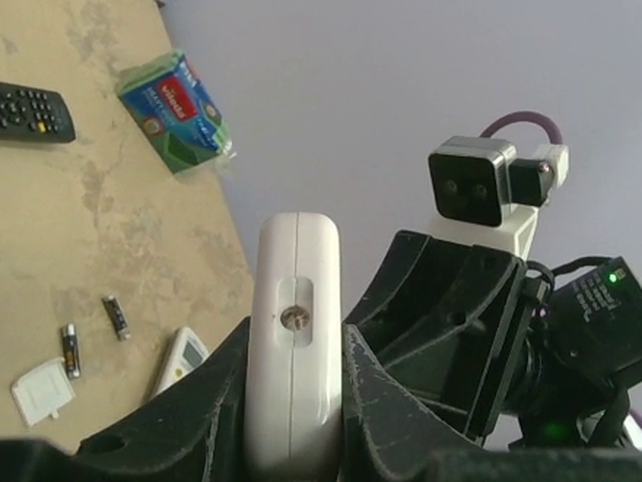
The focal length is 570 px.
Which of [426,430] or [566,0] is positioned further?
[566,0]

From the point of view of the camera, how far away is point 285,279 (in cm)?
10.8

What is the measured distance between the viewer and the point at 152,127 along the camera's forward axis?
67.0 centimetres

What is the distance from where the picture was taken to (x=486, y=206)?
0.293m

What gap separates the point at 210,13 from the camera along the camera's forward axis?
873mm

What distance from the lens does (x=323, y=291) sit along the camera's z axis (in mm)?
107

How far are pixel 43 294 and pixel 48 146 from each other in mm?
144

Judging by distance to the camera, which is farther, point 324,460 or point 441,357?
point 441,357

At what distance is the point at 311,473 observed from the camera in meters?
0.095

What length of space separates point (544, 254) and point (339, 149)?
1.052 feet

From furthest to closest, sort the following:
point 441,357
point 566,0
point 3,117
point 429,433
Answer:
1. point 566,0
2. point 3,117
3. point 441,357
4. point 429,433

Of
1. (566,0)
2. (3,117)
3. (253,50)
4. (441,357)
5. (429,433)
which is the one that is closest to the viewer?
(429,433)

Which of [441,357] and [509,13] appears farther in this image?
[509,13]

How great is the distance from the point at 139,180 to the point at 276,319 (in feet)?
1.869

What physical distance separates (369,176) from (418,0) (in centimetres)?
25.2

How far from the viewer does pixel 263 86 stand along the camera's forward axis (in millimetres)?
854

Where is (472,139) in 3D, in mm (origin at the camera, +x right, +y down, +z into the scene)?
(81, -54, 302)

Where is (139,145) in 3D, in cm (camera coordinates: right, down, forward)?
(-20.9, -11.0, 65.9)

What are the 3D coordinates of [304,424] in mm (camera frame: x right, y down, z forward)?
(-3, 30, 94)

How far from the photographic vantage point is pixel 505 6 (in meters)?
0.754

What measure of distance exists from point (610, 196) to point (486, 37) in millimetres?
268

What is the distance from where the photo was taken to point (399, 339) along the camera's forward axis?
9.79 inches

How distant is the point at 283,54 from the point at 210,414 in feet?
2.679
